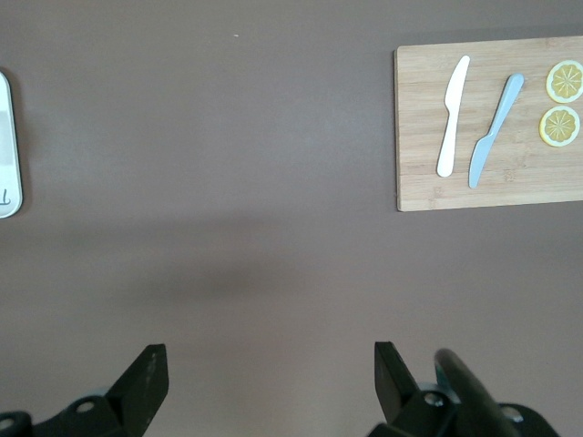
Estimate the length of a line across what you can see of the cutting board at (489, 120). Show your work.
Actual size ≈ 23.5 cm
Edge pixels: (486, 42), (494, 205)
Size in the image = sqrt((494 - 486)^2 + (205 - 42)^2) = 163 px
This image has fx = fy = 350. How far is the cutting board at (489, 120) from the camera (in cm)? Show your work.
Distance from the camera = focal length * actual size / size in the image = 350 * 23.5 / 163 = 50.5 cm
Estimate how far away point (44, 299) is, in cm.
55.1
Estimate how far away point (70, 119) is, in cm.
51.3
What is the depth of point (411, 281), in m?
0.56
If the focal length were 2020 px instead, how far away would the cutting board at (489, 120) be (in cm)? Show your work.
Distance from the camera = focal length * actual size / size in the image = 2020 * 23.5 / 163 = 291.2 cm
